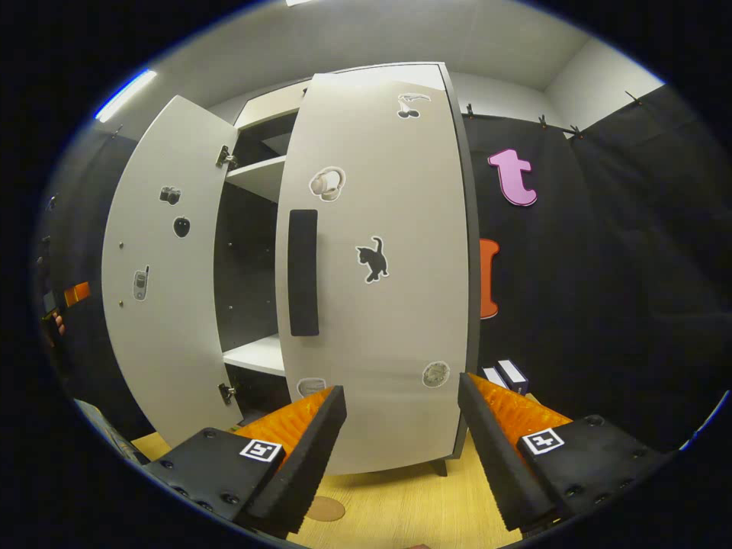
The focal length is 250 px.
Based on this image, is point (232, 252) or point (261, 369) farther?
point (232, 252)

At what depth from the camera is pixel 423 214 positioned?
308 millimetres

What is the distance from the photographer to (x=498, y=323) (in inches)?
30.16

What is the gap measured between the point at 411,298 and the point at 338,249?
0.11m

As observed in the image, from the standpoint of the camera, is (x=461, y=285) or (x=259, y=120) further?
(x=259, y=120)

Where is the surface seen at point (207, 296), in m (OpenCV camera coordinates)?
(-0.348, 0.050, 0.450)

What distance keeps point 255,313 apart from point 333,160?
52.6cm

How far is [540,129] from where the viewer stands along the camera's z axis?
0.73 meters

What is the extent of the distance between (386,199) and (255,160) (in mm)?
495

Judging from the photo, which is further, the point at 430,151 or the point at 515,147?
the point at 515,147

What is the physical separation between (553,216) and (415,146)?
0.77 m

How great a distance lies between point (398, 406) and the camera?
0.30 metres

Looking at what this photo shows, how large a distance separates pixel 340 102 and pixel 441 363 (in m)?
0.47

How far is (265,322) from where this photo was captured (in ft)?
2.23

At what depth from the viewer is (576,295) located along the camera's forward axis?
0.68 meters

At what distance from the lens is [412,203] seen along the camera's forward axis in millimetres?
306

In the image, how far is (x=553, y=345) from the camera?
27.56 inches

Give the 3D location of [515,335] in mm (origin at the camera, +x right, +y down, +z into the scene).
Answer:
(546, 257, 747)

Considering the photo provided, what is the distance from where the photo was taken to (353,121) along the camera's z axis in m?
0.30

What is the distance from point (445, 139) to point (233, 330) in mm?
647

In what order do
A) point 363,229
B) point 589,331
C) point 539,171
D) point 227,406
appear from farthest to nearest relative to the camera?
1. point 539,171
2. point 589,331
3. point 227,406
4. point 363,229

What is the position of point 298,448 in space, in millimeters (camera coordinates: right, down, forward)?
(-30, 79, 72)

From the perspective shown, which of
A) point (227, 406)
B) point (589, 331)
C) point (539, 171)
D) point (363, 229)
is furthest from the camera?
point (539, 171)
